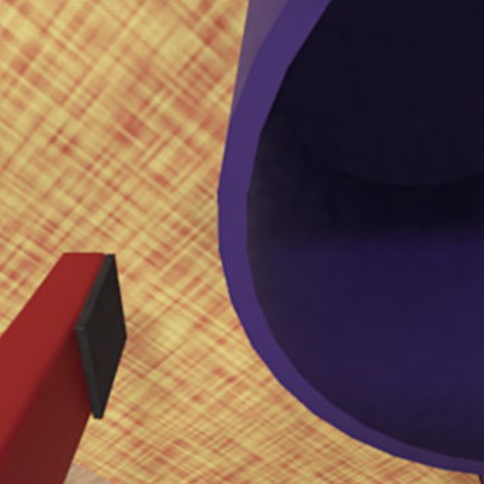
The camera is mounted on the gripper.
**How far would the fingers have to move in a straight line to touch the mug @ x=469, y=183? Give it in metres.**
The mug @ x=469, y=183 is 0.048 metres away.

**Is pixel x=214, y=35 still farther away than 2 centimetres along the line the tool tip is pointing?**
Yep

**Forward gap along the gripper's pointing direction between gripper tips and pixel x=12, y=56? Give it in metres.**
0.032 metres along the approach axis.

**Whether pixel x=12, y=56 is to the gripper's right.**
Nope

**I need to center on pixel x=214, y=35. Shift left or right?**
Going by the photo, left.

